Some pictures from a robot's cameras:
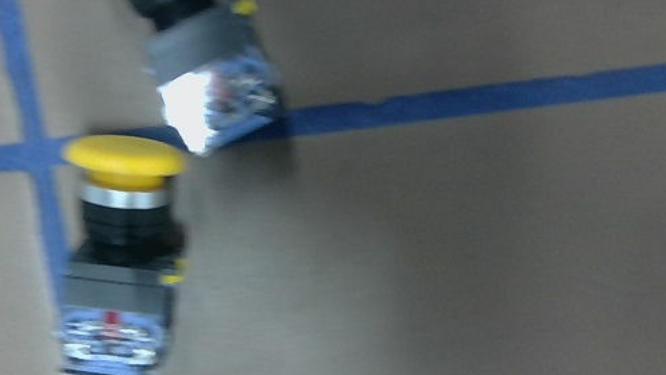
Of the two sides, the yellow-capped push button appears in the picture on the left.
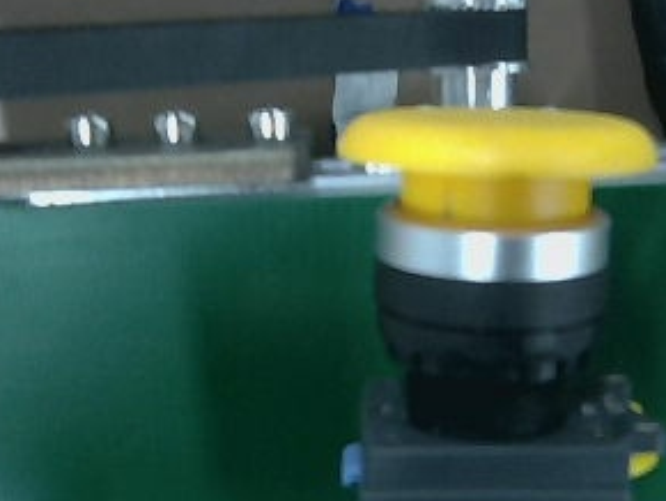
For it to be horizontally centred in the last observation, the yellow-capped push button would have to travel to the left.
